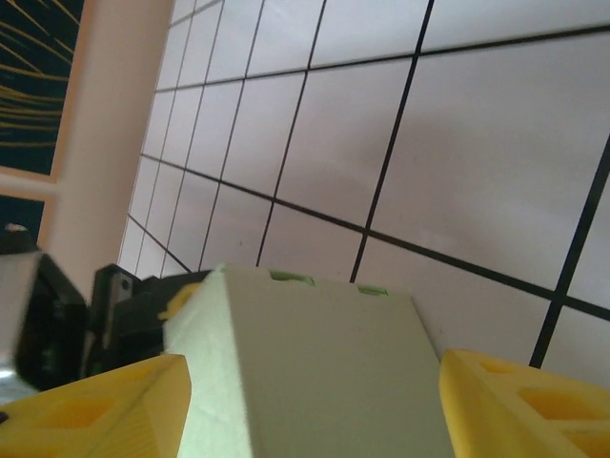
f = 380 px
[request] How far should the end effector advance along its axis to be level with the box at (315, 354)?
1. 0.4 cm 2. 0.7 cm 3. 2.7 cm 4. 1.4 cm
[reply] 3. 2.7 cm
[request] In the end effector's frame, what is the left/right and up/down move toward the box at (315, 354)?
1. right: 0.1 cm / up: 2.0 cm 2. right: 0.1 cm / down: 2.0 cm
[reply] 2. right: 0.1 cm / down: 2.0 cm
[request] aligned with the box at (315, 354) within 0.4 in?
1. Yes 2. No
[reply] 2. No
